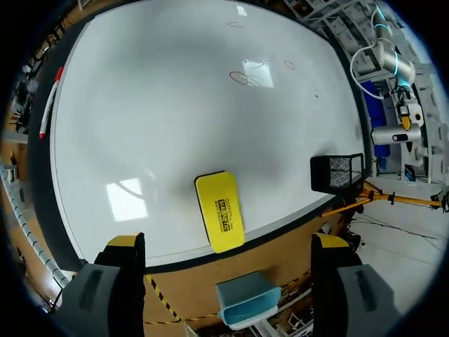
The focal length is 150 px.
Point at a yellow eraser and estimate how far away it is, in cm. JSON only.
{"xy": [217, 192], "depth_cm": 17.9}
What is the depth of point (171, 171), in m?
0.18
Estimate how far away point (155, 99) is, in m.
0.17
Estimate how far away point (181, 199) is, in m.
0.19
